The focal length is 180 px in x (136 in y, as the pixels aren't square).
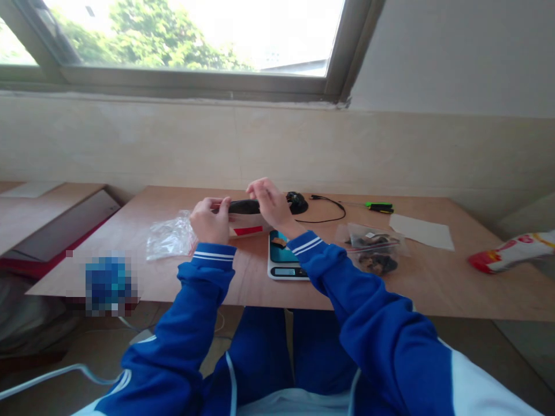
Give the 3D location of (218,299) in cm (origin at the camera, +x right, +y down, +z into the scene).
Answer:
(-9.4, 19.2, 28.6)

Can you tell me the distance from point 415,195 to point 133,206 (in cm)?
105.7

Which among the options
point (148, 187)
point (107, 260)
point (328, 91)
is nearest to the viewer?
point (107, 260)

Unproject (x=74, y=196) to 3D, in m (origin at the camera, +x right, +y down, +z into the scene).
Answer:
(-0.743, -0.057, 0.651)

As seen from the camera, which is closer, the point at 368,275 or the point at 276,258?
the point at 368,275

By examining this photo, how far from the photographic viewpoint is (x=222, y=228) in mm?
309

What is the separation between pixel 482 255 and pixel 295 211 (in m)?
0.506

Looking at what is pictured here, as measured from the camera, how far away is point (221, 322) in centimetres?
72.1

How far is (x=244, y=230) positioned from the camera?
0.433 meters

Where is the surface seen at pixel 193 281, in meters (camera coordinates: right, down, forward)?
(-0.117, 0.135, 0.249)

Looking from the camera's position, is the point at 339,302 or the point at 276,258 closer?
the point at 339,302

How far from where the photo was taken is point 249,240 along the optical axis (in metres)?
0.518

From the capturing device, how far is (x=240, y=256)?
0.484 metres

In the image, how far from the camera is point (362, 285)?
0.856ft

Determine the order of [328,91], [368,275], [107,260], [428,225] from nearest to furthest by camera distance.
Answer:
[368,275], [107,260], [328,91], [428,225]

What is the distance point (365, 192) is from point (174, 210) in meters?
0.725

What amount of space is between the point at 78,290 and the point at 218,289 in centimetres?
40.4

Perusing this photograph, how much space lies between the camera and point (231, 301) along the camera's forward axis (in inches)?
15.43

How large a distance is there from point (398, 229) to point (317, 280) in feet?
1.497

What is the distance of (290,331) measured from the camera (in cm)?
46.5

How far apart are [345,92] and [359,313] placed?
62.2 cm

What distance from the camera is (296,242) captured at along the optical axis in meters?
0.307

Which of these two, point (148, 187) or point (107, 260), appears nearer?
point (107, 260)
